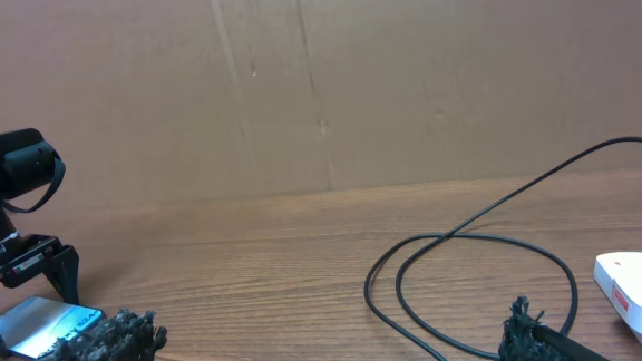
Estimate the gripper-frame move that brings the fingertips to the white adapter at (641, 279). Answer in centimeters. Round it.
right by 24; down by 10; forward by 16
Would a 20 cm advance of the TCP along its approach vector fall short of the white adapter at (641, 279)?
No.
